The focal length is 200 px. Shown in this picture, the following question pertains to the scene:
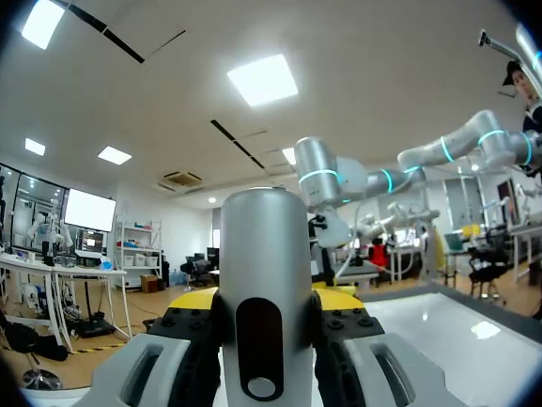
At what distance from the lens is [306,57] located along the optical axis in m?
1.54

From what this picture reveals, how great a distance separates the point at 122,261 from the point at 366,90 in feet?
16.87

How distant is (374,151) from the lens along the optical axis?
3334 mm

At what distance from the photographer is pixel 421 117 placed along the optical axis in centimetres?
217.0

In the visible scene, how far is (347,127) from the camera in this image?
267.5 centimetres

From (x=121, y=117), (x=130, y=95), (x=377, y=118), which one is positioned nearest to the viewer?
(x=130, y=95)

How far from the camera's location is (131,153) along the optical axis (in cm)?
288.2

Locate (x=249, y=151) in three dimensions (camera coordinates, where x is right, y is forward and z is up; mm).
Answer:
(-372, 3342, 892)

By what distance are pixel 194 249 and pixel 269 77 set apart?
5.24m

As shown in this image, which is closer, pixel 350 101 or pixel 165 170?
pixel 350 101

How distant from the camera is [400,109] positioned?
6.920 ft

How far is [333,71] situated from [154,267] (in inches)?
199.33

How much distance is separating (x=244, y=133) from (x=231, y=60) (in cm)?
129.8

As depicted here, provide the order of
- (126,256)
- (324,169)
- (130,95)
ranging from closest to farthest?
(324,169), (130,95), (126,256)

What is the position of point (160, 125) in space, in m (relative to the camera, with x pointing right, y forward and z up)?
(-1.564, 2.343, 1.106)

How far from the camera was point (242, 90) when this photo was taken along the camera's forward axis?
73.21 inches

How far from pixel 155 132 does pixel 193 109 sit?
2.629 feet

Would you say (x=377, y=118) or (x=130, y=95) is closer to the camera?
(x=130, y=95)

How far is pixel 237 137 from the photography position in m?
2.90

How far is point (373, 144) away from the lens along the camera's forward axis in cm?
307.5

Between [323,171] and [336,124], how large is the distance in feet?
8.35

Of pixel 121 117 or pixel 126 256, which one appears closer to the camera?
pixel 121 117

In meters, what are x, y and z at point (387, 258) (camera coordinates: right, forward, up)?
(2.655, 3.856, -1.258)
